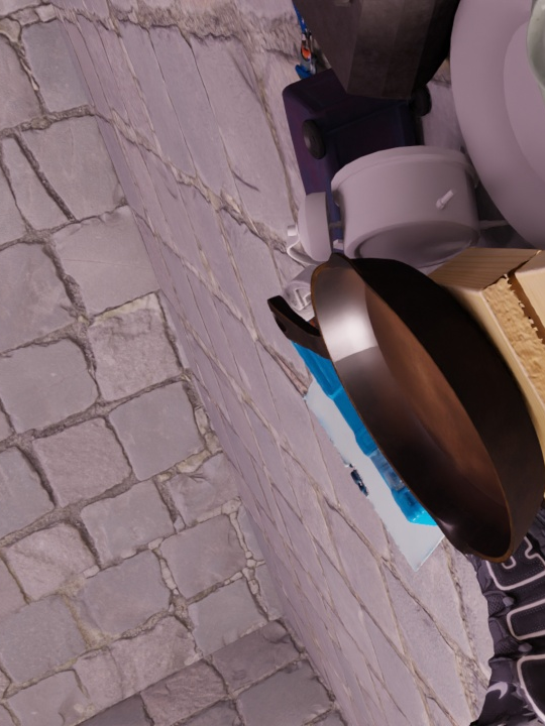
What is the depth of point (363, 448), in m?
0.875
